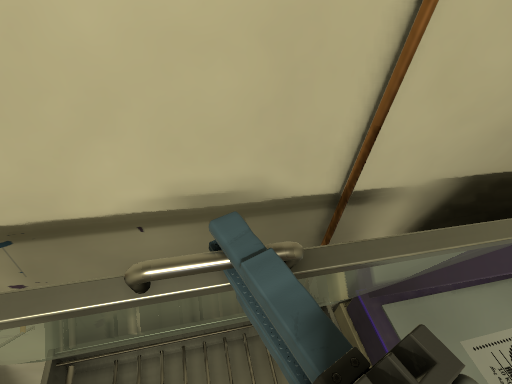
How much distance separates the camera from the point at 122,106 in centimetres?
39.2

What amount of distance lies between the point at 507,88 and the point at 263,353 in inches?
34.89

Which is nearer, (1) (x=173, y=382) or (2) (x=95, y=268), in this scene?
(2) (x=95, y=268)

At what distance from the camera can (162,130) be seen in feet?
1.411

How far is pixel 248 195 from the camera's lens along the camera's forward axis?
0.567 meters

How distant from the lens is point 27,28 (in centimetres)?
31.2

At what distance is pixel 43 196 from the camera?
0.460 m

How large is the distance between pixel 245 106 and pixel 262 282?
0.315 m

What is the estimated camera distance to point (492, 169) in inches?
27.63

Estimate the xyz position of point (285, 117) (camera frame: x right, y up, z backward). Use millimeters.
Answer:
(46, 117, -464)

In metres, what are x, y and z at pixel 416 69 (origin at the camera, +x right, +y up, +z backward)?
(0.250, 0.190, -0.460)

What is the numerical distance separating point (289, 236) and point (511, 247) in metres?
0.397

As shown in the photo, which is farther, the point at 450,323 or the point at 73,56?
the point at 450,323

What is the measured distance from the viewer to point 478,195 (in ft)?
2.526

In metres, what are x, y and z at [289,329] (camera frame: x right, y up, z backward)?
(0.018, -0.074, -0.159)

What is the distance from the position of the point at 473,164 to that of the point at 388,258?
54.8cm

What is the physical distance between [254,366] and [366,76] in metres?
0.831

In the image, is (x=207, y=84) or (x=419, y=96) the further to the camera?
(x=419, y=96)

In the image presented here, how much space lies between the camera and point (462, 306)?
2.962ft

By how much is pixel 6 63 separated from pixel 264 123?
12.68 inches

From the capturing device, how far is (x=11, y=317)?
8.18 inches

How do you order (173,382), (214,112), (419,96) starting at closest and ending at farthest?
(214,112)
(419,96)
(173,382)

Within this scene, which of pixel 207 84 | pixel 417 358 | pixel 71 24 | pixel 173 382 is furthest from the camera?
pixel 173 382
